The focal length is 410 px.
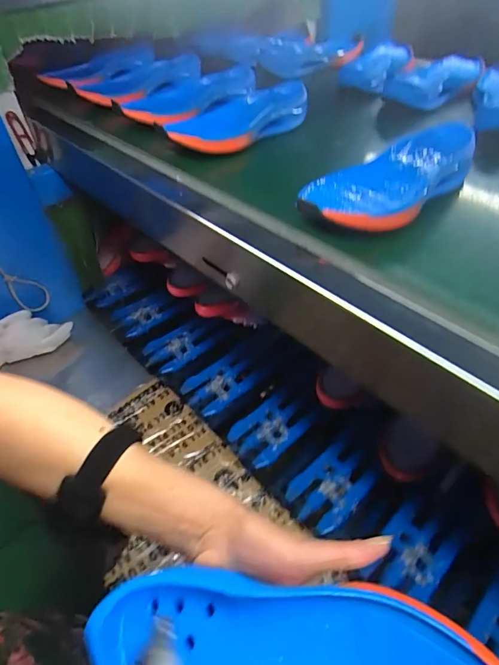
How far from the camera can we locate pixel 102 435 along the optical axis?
31.6cm

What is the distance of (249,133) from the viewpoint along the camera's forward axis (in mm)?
546

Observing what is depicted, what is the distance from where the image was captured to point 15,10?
58.8 centimetres

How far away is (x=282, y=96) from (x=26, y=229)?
517 millimetres

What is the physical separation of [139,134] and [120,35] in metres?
0.252

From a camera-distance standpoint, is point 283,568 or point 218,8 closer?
point 283,568

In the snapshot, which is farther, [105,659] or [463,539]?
[463,539]

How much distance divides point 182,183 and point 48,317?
515 mm

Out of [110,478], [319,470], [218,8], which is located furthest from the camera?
[218,8]

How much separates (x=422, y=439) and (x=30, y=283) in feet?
2.465

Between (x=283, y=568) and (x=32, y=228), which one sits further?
(x=32, y=228)

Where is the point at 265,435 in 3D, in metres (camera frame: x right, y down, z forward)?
(0.028, 0.177, 0.701)

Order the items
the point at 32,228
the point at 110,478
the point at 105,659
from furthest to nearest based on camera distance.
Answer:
the point at 32,228
the point at 110,478
the point at 105,659

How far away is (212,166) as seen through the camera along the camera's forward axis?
1.761ft

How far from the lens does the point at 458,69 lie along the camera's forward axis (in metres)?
0.670

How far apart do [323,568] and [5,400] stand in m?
0.256

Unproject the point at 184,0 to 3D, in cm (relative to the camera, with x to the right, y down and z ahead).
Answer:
(-13.1, -67.1, 82.1)

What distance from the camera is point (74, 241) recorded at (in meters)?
0.992

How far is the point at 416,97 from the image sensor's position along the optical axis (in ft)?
1.991

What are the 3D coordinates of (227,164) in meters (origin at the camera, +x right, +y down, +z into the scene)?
(-0.030, -0.225, 0.547)

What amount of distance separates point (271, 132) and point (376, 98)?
20.3 centimetres

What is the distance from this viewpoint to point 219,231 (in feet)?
1.373

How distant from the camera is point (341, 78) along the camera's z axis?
66.7 cm
